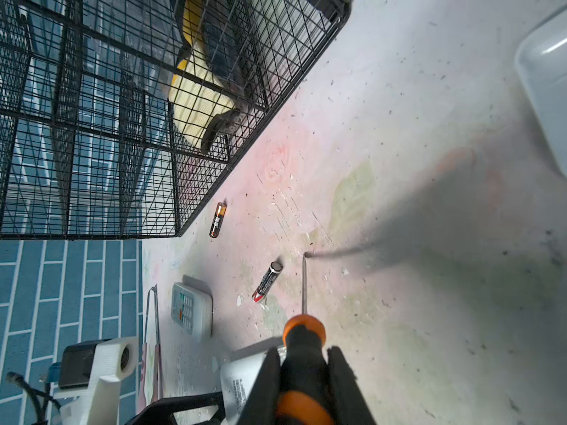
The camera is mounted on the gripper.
> how far r the fingers from the copper-ended battery
Straight-line range from the fingertips to the copper-ended battery: 23.1 centimetres.
